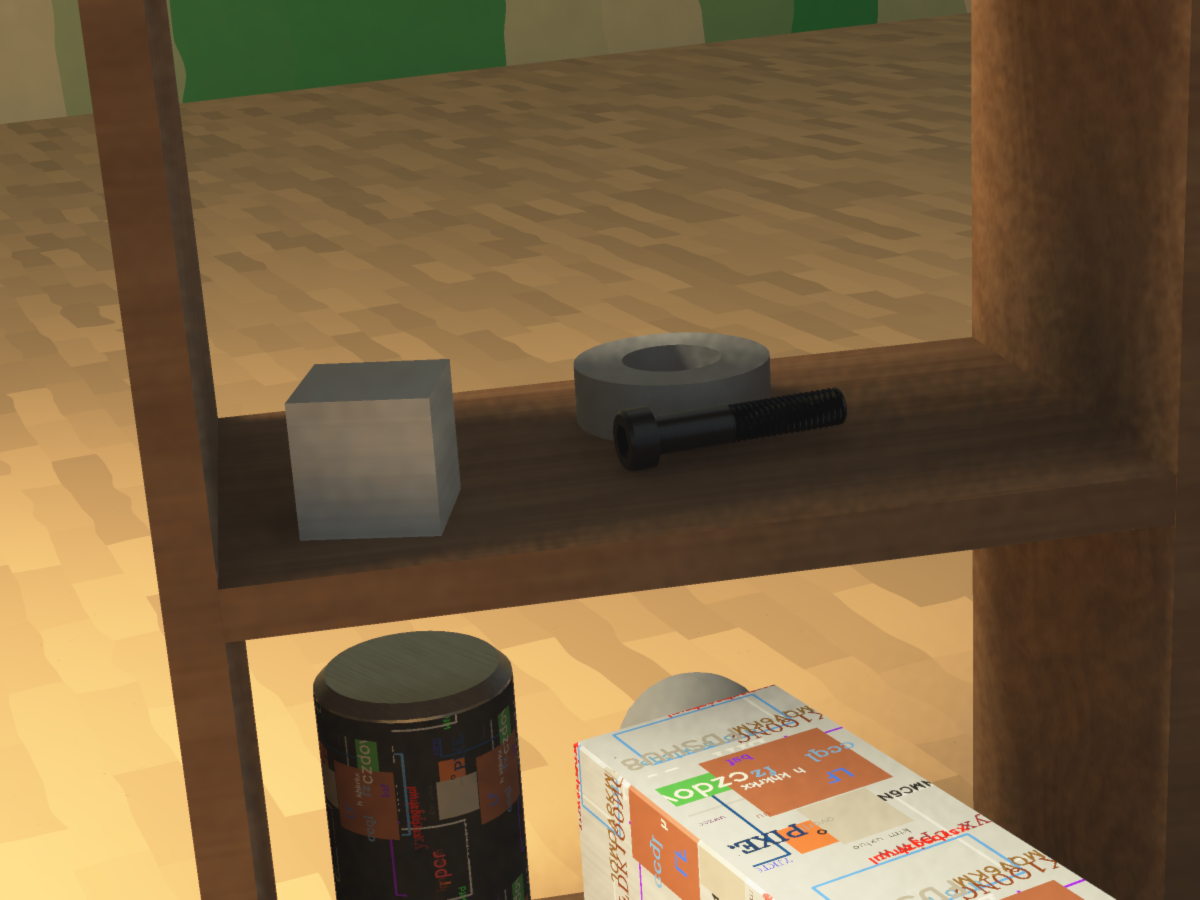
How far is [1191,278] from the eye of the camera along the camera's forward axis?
54.6 centimetres

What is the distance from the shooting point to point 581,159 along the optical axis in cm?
239.6

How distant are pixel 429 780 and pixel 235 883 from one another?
102 millimetres

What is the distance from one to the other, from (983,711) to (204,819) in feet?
1.069

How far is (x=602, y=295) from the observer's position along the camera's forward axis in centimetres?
172.8

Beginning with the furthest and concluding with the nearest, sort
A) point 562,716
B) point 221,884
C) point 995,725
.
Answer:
point 562,716
point 995,725
point 221,884

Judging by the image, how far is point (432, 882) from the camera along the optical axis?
0.648 metres

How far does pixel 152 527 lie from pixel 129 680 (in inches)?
20.21

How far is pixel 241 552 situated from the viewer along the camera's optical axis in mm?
548

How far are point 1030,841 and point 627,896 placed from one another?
0.860 feet

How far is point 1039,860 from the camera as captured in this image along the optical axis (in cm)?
44.0

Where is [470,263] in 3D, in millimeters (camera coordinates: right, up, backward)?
(-122, 175, -1882)

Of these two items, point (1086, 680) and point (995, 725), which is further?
point (995, 725)

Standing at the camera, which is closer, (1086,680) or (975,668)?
(1086,680)

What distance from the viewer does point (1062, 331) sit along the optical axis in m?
0.633

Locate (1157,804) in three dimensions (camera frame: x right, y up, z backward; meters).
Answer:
(0.168, -0.107, -0.601)

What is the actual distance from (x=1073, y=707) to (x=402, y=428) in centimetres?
25.7

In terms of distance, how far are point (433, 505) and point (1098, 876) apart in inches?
10.44

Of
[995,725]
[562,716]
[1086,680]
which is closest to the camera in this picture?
[1086,680]

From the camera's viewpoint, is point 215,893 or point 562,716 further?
point 562,716

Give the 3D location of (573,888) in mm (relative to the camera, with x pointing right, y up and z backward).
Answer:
(-10, -172, -785)

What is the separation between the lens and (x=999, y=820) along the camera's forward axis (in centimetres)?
74.5

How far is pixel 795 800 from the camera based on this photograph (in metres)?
0.473
